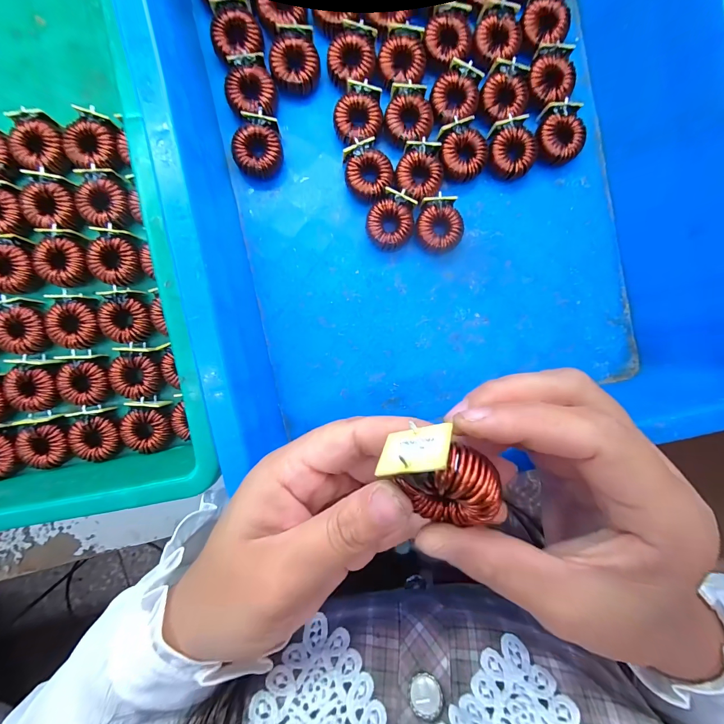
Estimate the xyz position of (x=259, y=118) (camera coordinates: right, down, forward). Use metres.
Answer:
(-0.074, -0.176, 0.230)

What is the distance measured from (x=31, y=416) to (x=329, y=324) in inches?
9.14

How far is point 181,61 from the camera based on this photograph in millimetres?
191

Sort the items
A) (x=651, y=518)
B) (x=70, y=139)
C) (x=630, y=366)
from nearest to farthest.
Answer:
(x=651, y=518)
(x=70, y=139)
(x=630, y=366)

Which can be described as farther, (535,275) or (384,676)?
(535,275)

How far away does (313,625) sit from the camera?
0.555 ft

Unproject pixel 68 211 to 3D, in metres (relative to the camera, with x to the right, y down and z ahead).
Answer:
(-0.215, -0.110, 0.234)

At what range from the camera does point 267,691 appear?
142mm

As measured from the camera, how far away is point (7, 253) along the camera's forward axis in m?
0.23

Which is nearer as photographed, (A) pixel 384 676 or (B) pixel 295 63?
(A) pixel 384 676

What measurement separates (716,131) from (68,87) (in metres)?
0.45

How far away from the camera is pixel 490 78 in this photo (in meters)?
0.24

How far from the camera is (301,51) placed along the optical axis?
0.765 ft

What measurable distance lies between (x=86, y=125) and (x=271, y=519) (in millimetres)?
305

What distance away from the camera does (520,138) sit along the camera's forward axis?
0.795 ft

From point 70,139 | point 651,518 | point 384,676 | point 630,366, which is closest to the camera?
point 651,518

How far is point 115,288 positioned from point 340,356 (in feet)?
0.57

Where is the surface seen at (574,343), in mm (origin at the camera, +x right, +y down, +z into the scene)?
(178, -15, 266)

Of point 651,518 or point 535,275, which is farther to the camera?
point 535,275

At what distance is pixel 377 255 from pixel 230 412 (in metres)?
0.17

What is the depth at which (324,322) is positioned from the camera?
25.9 cm

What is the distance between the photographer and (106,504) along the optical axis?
186 mm

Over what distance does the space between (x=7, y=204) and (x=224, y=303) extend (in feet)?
0.66
